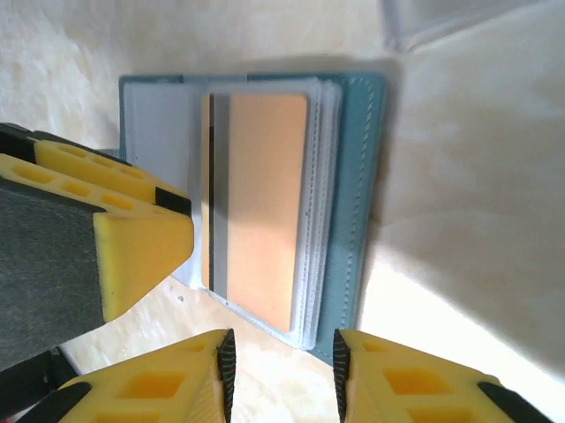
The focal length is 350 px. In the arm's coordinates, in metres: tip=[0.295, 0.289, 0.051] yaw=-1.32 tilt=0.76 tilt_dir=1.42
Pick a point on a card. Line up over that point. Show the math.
Card: at (266, 195)
Where the gripper would land: (352, 303)
Offset right in the image ≈ -0.031 m
Offset up in the image ≈ 0.037 m
Image right, in the arm's axes = (cos(yaw), sin(yaw)) = (cos(-1.32), sin(-1.32)) = (0.248, -0.969)
Image up, in the arm's axes = (-sin(yaw), cos(yaw)) = (0.969, 0.248)
Move = offset right · image right + offset up · image up = -0.031 · (0.248, -0.969) + 0.037 · (0.969, 0.248) = (0.028, 0.039) m
Target = tip + move = (0.295, 0.289) + (0.028, 0.039) = (0.323, 0.328) m
Distance to move = √(0.028² + 0.039²) = 0.048 m
Lined up to begin with (within 0.02 m)? 0.048 ≥ 0.02, so no
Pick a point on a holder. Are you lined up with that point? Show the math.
Holder: at (353, 203)
Where the gripper would land: (352, 303)
Offset right in the image ≈ -0.001 m
Offset up in the image ≈ 0.035 m
Image right, in the arm's axes = (cos(yaw), sin(yaw)) = (cos(-1.32), sin(-1.32)) = (0.248, -0.969)
Image up, in the arm's axes = (-sin(yaw), cos(yaw)) = (0.969, 0.248)
Move = offset right · image right + offset up · image up = -0.001 · (0.248, -0.969) + 0.035 · (0.969, 0.248) = (0.034, 0.010) m
Target = tip + move = (0.295, 0.289) + (0.034, 0.010) = (0.329, 0.299) m
Distance to move = √(0.034² + 0.010²) = 0.035 m
Lined up (within 0.02 m)? 0.035 ≥ 0.02, so no
